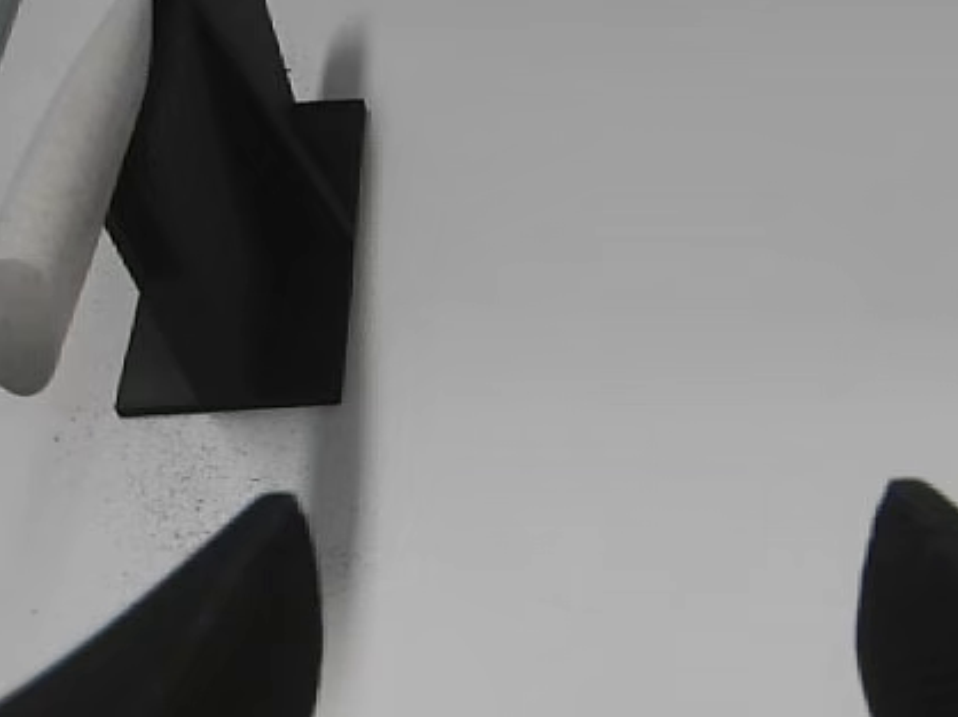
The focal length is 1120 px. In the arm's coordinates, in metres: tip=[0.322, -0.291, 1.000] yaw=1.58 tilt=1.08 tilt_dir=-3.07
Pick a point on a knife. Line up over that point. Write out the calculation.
Knife: at (67, 191)
Where the gripper would land: below the image
Error right in the image: about -0.128 m
Error up in the image: about 0.136 m
Image right, in the arm's axes = (cos(yaw), sin(yaw)) = (cos(1.58), sin(1.58)) = (-0.009, 1.000)
Image up, in the arm's axes = (-sin(yaw), cos(yaw)) = (-1.000, -0.009)
Move = error right * image right + error up * image up = -0.128 * (-0.009, 1.000) + 0.136 * (-1.000, -0.009) = (-0.135, -0.129) m
New position = tip + move = (0.322, -0.291) + (-0.135, -0.129) = (0.187, -0.420) m
Length of the move = sqrt((-0.135)^2 + (-0.129)^2) = 0.187 m
Already lined up (within 0.02 m)? 0.187 >= 0.02, so no
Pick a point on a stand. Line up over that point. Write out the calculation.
Stand: at (237, 227)
Where the gripper would land: below the image
Error right in the image: about -0.134 m
Error up in the image: about 0.210 m
Image right, in the arm's axes = (cos(yaw), sin(yaw)) = (cos(1.58), sin(1.58)) = (-0.009, 1.000)
Image up, in the arm's axes = (-sin(yaw), cos(yaw)) = (-1.000, -0.009)
Move = error right * image right + error up * image up = -0.134 * (-0.009, 1.000) + 0.210 * (-1.000, -0.009) = (-0.209, -0.136) m
New position = tip + move = (0.322, -0.291) + (-0.209, -0.136) = (0.113, -0.427) m
Length of the move = sqrt((-0.209)^2 + (-0.136)^2) = 0.249 m
Already lined up (within 0.02 m)? 0.249 >= 0.02, so no
